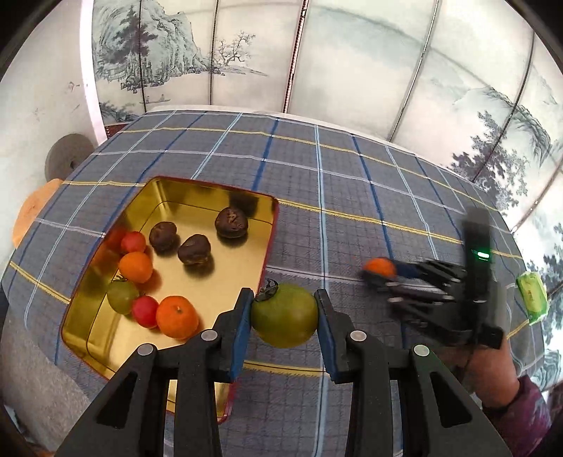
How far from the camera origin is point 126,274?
0.578 ft

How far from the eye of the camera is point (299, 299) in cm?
10.1

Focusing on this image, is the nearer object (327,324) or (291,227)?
(327,324)

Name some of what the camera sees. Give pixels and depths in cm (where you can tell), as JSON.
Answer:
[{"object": "grey plaid tablecloth", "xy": [352, 183], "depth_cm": 37.0}, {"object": "green tomato", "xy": [285, 316], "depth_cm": 9.6}, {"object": "red toffee tin", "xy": [269, 239]}, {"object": "painted folding screen", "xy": [246, 53], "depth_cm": 69.8}, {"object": "small green packet", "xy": [533, 297]}]

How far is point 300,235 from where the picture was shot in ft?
0.905

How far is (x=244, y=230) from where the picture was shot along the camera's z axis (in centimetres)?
25.0

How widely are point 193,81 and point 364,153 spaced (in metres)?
1.040

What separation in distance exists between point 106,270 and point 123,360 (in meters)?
0.099

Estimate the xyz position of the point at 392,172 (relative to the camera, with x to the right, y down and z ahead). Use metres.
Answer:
(0.251, -0.151, 0.433)

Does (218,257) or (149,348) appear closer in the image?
(149,348)

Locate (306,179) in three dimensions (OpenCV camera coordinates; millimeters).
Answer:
(40, -99, 353)

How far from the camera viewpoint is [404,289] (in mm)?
175

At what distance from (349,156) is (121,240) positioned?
44.6cm

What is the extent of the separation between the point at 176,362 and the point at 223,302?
0.149 metres

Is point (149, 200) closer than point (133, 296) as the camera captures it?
No

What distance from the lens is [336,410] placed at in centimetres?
15.2

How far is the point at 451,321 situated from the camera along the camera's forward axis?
12.2 cm

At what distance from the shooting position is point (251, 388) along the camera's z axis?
160mm
